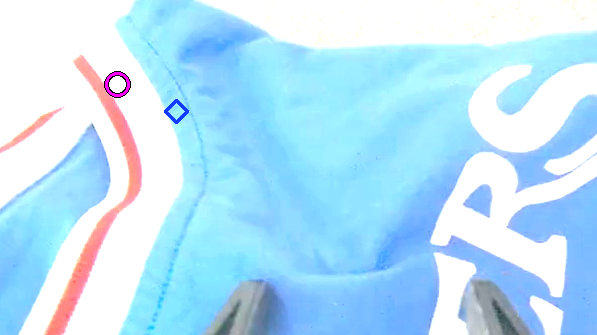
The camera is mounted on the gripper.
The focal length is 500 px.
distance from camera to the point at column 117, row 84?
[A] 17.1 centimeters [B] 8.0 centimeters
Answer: A
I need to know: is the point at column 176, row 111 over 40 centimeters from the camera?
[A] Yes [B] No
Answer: B
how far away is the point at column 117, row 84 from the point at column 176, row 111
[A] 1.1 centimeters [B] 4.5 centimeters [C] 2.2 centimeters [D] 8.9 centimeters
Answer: C
